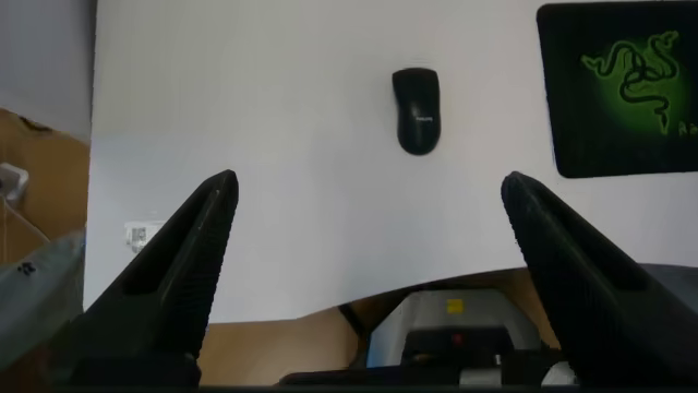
Query: Please, the length of the black mouse at pixel (416, 81), in cm?
Result: 10.9 cm
Query: How much is the distance from the black mouse at pixel (416, 81) to the green snake emblem at pixel (644, 69), in cm?
Result: 33.9 cm
Query: the black mouse at pixel (416, 81) how wide
[cm]
Result: 4.9 cm
Query: Checking: how far is the green snake emblem at pixel (644, 69) from my camera right now, in cm?
Result: 49.0 cm
Query: Estimate the distance between the camera and the black mouse at pixel (416, 81). [cm]
Result: 43.7 cm
